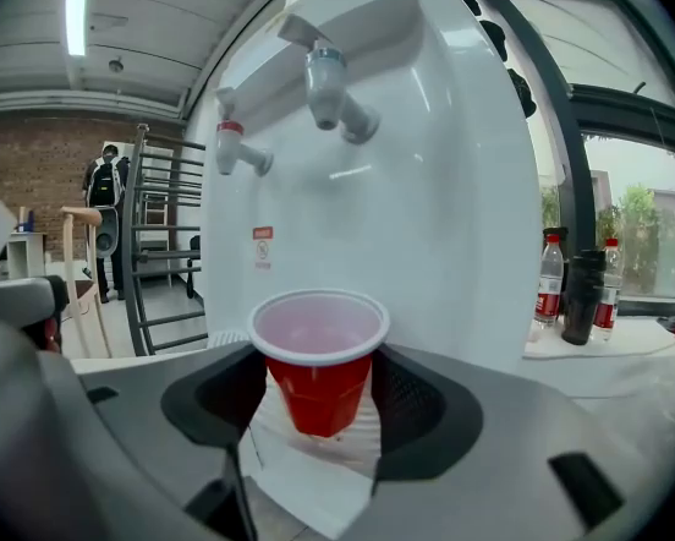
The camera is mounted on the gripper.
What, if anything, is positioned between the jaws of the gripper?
A red cup with a white rim and interior is held between the jaws of the gripper.

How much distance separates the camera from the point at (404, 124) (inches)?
3.7 inches.

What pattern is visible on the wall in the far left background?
The wall shows a brick pattern.

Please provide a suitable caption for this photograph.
A gripper holds a cup in front of a white water dispenser in an indoor space with a window.

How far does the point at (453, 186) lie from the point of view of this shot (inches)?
3.3 inches.

